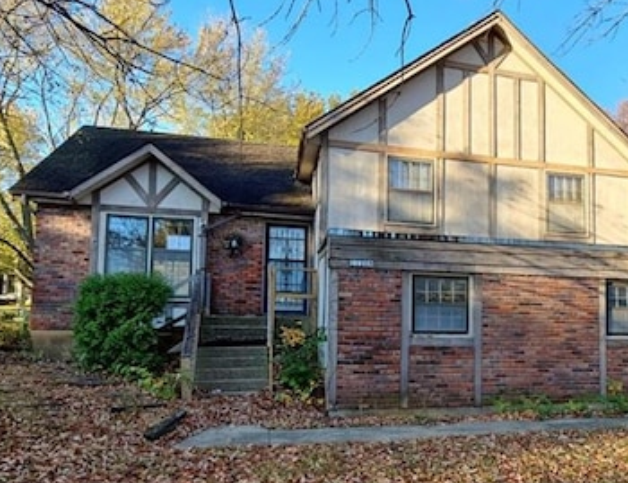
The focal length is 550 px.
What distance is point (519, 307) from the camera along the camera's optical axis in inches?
402

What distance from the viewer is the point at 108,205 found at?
14230 mm

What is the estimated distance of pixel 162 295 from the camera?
12.2m

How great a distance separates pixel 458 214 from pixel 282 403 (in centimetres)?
543

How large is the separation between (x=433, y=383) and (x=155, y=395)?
4.84 m

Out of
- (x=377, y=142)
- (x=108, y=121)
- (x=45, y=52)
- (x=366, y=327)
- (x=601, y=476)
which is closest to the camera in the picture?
(x=601, y=476)

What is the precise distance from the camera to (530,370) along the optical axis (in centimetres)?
1005

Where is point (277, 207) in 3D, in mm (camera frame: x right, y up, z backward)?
(-852, 825, -14638)

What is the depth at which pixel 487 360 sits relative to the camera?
9.98 metres

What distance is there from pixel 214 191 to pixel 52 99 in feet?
24.4

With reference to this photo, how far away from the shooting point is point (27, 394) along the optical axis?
30.9 feet

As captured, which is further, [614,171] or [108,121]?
[108,121]

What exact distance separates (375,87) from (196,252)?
6.05 metres

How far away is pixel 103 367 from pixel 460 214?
7941mm

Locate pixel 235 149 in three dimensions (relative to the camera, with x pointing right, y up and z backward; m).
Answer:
(-2.32, 2.81, -18.40)

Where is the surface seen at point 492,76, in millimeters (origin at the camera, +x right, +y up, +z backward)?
(4016, 3659, -12245)

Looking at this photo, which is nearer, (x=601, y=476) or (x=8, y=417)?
(x=601, y=476)

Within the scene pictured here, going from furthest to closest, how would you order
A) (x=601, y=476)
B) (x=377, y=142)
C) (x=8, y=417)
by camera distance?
(x=377, y=142), (x=8, y=417), (x=601, y=476)

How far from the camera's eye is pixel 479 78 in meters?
12.2

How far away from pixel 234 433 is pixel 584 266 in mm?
7368

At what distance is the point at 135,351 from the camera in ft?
37.8

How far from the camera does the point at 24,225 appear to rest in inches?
916

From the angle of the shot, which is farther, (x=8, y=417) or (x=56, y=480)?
(x=8, y=417)
